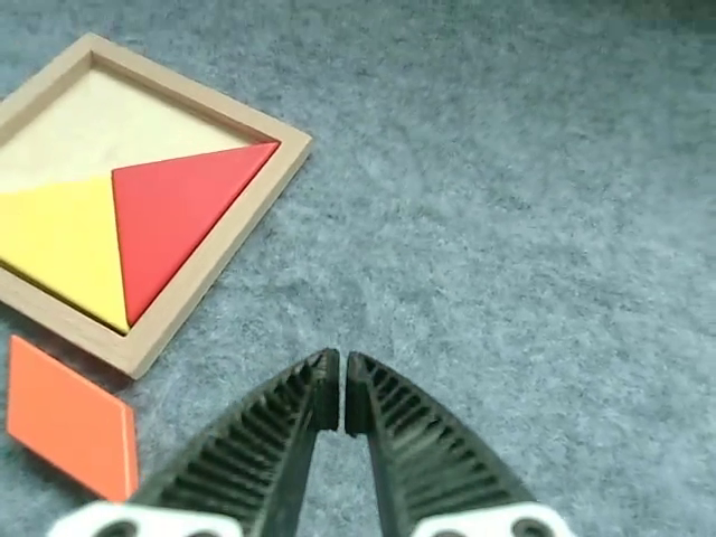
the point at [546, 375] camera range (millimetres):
189
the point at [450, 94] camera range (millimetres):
253
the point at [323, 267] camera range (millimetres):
202
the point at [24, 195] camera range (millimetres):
195
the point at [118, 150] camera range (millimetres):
216
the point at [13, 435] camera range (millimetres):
156
